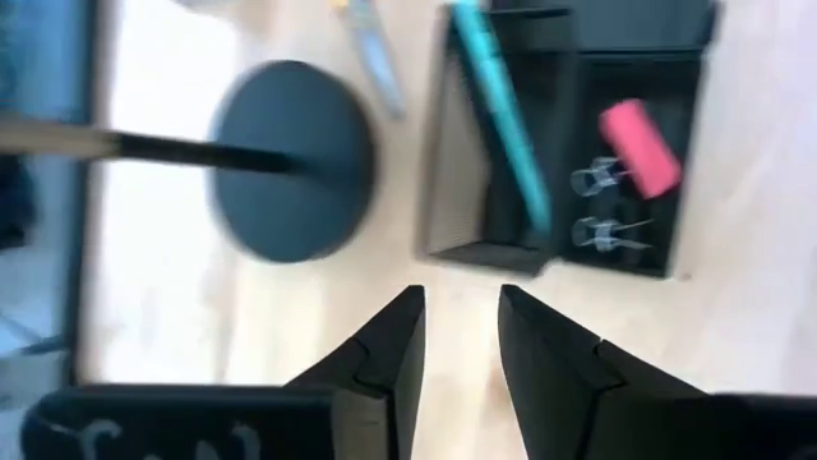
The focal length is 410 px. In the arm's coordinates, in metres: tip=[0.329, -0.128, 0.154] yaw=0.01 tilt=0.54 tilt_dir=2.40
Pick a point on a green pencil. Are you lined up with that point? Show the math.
Green pencil: at (503, 115)
Spot straight below the gripper: (533, 266)
Offset right in the picture ≈ -0.003 m
Offset up in the picture ≈ 0.075 m
Picture right, in the arm's axes = (cos(yaw), sin(yaw)) = (cos(0.01), sin(0.01)) = (1.000, 0.010)
Picture up, in the arm's axes = (-sin(yaw), cos(yaw)) = (-0.010, 1.000)
Move = offset right · picture right + offset up · picture up = -0.003 · (1.000, 0.010) + 0.075 · (-0.010, 1.000) = (-0.004, 0.075) m
Goal = tip + move = (0.329, -0.128) + (-0.004, 0.075) = (0.325, -0.053) m
Distance to move = √((-0.004)² + 0.075²) = 0.075 m
Lined up (within 0.02 m)? 0.075 ≥ 0.02, so no
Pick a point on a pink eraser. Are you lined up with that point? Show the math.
Pink eraser: at (638, 146)
Spot straight below the gripper: (533, 266)
Offset right in the picture ≈ 0.057 m
Offset up in the picture ≈ 0.065 m
Picture right, in the arm's axes = (cos(yaw), sin(yaw)) = (cos(0.01), sin(0.01)) = (1.000, 0.010)
Picture up, in the arm's axes = (-sin(yaw), cos(yaw)) = (-0.010, 1.000)
Move = offset right · picture right + offset up · picture up = 0.057 · (1.000, 0.010) + 0.065 · (-0.010, 1.000) = (0.056, 0.066) m
Goal = tip + move = (0.329, -0.128) + (0.056, 0.066) = (0.385, -0.062) m
Distance to move = √(0.056² + 0.066²) = 0.087 m
Lined up (within 0.02 m)? 0.087 ≥ 0.02, so no
